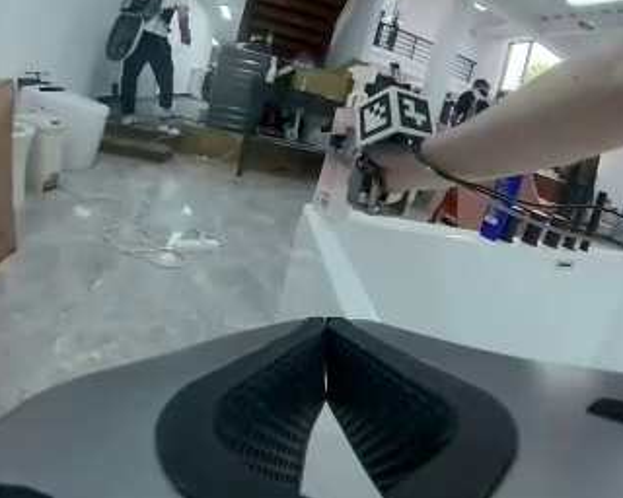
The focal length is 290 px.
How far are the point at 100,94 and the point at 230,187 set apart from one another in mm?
1997

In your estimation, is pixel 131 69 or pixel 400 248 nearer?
pixel 400 248

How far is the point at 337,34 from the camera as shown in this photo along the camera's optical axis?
3679 millimetres

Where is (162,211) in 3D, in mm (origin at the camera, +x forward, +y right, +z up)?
(1592, -856, 189)

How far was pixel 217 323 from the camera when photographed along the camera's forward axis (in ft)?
3.318

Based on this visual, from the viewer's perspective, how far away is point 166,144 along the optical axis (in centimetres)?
246.3

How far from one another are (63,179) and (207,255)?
116.3 cm

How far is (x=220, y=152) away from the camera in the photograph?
2794mm

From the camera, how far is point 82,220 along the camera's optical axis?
1248 millimetres

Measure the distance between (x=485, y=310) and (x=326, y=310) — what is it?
474 mm

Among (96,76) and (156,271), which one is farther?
(96,76)

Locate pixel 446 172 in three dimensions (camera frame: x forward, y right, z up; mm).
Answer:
(305, 153, 82)

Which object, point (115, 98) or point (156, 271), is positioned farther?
point (115, 98)

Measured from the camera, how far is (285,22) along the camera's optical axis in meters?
3.518

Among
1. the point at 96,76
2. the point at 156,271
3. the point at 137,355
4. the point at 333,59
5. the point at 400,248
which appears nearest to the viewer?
the point at 400,248

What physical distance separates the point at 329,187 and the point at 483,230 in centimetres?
41.9

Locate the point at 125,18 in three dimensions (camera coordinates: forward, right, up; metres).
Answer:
(1.838, -1.720, 1.944)

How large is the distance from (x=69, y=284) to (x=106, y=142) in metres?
1.830

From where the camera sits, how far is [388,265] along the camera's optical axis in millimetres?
538

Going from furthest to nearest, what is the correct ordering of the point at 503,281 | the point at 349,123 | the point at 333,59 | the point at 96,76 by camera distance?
the point at 333,59
the point at 96,76
the point at 503,281
the point at 349,123

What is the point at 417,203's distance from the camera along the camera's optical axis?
9.934 ft

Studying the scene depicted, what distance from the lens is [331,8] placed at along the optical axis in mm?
3270

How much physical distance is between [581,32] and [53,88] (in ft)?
17.796
